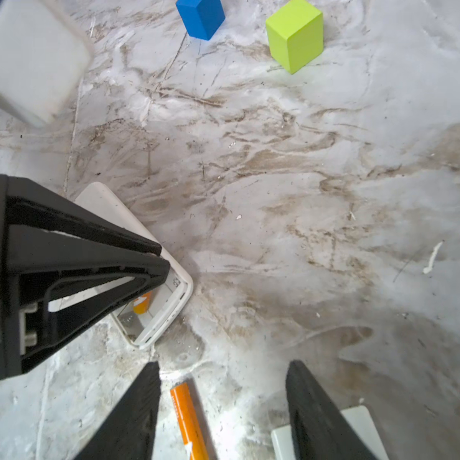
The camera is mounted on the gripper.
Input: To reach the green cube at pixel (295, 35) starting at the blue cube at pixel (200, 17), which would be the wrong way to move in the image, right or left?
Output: Left
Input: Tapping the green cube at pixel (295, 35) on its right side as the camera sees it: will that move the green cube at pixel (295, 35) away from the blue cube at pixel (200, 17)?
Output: No
